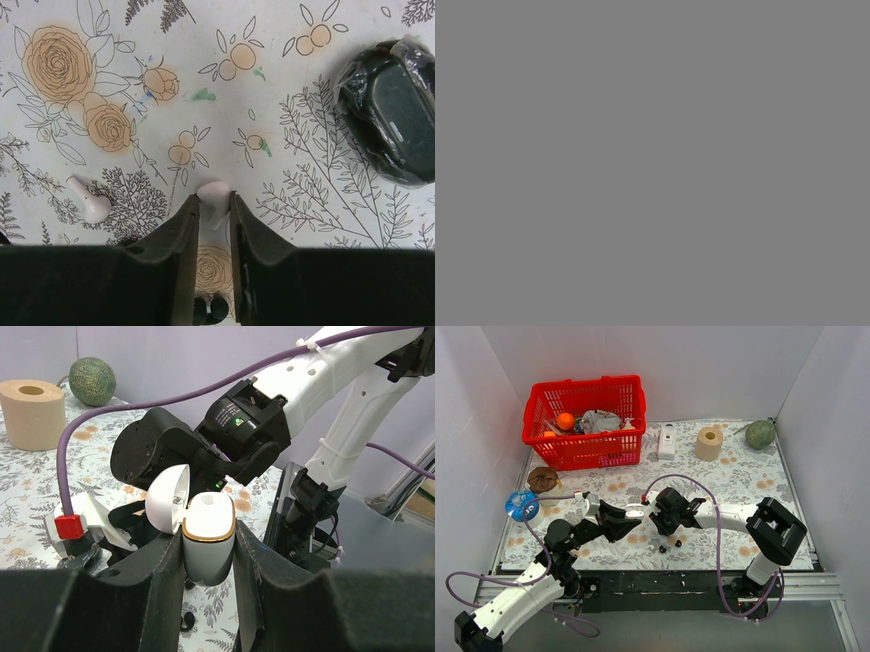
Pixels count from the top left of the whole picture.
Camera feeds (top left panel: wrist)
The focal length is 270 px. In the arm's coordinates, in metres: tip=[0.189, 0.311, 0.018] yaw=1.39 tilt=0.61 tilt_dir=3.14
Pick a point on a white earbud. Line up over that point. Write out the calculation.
White earbud: pixel (216, 192)
Where the gripper would land: (215, 199)
Error right in the image ≈ 0.000 m
Error up in the image ≈ 0.004 m
Image right, in the arm's axes = (cos(yaw), sin(yaw)) = (cos(1.39), sin(1.39)) = (0.180, 0.984)
Image up, in the arm's axes = (-sin(yaw), cos(yaw)) = (-0.984, 0.180)
Move = error right · image right + error up · image up = 0.000 · (0.180, 0.984) + 0.004 · (-0.984, 0.180) = (-0.004, 0.001) m
New position = tip + move = (0.189, 0.311) + (-0.004, 0.001) = (0.185, 0.312) m
Distance to move = √((-0.004)² + 0.001²) = 0.004 m
Already lined up (within 0.02 m)? 0.004 < 0.02, so yes
